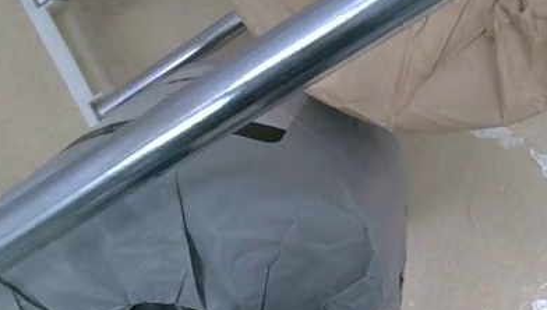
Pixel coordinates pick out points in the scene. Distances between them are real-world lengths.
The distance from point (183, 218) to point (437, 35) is 7 cm.
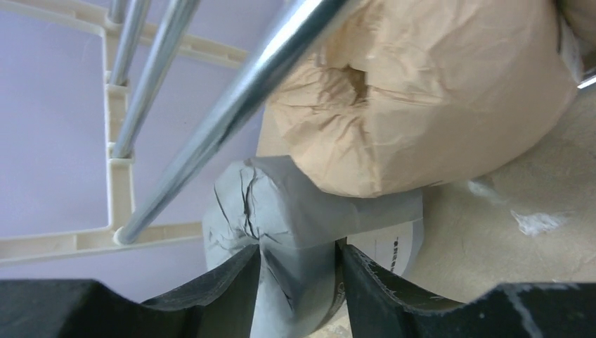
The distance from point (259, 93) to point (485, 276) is 21 cm.
